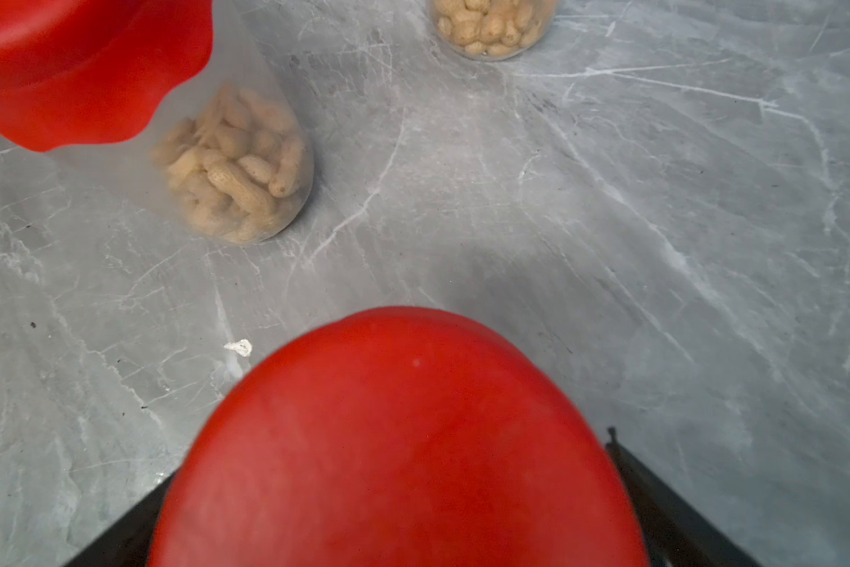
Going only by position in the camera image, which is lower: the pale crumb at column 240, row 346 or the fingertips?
the fingertips
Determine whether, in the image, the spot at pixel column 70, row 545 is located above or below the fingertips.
below
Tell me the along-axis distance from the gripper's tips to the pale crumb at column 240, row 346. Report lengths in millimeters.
84 mm
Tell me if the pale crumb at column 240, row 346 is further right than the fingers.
no
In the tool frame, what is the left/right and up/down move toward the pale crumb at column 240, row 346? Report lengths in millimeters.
left by 86 mm and down by 36 mm
